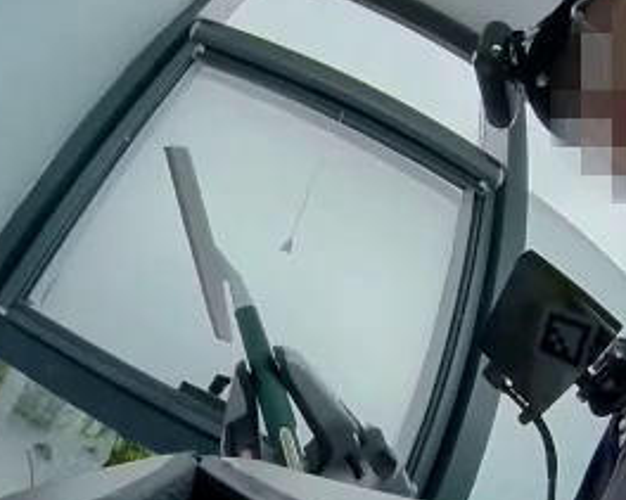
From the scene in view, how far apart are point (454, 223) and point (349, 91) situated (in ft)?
1.349

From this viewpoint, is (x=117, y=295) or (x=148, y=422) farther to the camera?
(x=117, y=295)

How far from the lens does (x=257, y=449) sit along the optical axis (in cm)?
20.9

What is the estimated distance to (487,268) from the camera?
31.64 inches

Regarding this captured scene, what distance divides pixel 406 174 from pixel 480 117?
481 mm

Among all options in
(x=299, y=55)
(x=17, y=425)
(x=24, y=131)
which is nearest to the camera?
(x=24, y=131)

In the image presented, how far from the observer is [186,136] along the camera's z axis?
2.564 ft

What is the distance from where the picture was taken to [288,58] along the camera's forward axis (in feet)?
2.697

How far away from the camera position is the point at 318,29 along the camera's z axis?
1.133 metres

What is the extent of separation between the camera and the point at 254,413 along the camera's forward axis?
0.222m

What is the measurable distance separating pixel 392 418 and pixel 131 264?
1.988 feet

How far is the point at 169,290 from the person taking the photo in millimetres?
634

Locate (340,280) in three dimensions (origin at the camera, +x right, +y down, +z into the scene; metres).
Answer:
(0.058, 0.064, 0.769)

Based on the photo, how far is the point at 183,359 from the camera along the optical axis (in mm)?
596

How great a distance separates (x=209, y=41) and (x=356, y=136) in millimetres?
433

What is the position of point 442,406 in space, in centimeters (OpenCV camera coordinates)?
(25.4, 28.4, 65.7)

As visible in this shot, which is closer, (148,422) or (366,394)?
(148,422)

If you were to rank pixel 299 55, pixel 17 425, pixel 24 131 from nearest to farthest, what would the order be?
pixel 24 131 < pixel 17 425 < pixel 299 55

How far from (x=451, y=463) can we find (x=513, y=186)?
25.49 inches

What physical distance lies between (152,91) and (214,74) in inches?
9.10

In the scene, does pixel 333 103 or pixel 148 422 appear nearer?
pixel 148 422

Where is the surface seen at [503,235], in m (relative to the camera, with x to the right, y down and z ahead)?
(0.429, -0.036, 0.817)

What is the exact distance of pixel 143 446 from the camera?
470mm
